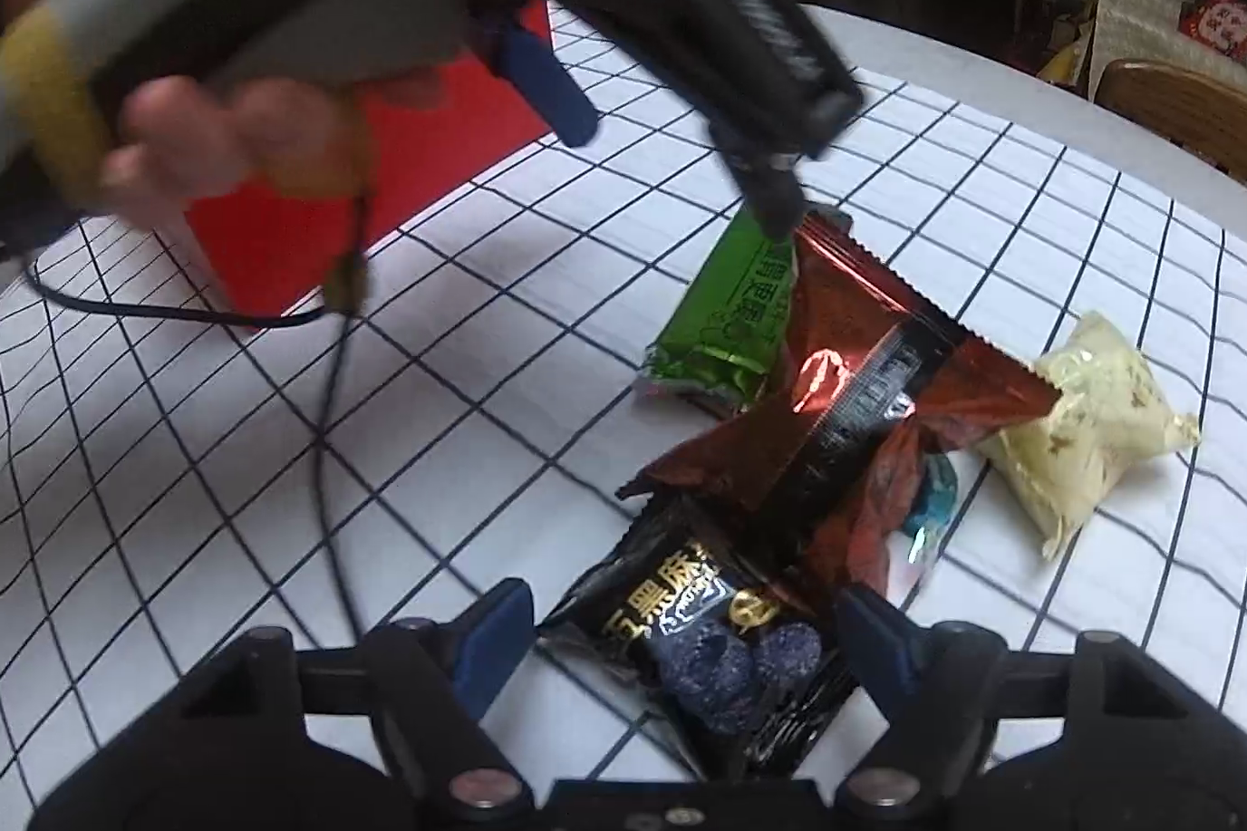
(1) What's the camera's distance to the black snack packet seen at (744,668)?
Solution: Roughly 13.1 centimetres
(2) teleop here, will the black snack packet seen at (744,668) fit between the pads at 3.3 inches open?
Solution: Yes
